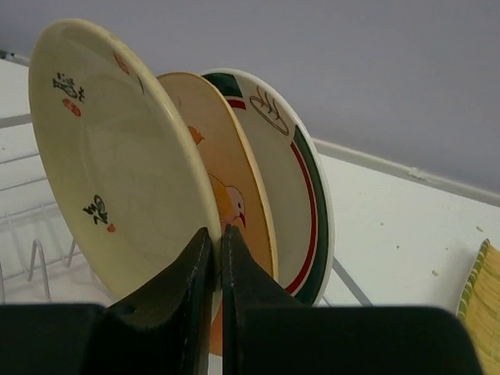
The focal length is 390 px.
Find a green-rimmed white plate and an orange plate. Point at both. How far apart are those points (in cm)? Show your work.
Green-rimmed white plate: at (276, 158), depth ~ 26.2 cm
Orange plate: at (231, 183), depth ~ 24.5 cm
Difference across the image ~ 3.4 cm
Depth difference = 26.2 - 24.5 = 1.7 cm
Total distance = sqrt(difference across the image**2 + depth difference**2) = sqrt(3.4**2 + 1.7**2) = 3.8 cm
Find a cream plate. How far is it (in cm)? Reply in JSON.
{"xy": [103, 144], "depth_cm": 20.3}
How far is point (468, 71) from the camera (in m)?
0.445
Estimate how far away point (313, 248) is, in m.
0.237
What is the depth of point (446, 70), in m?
0.448
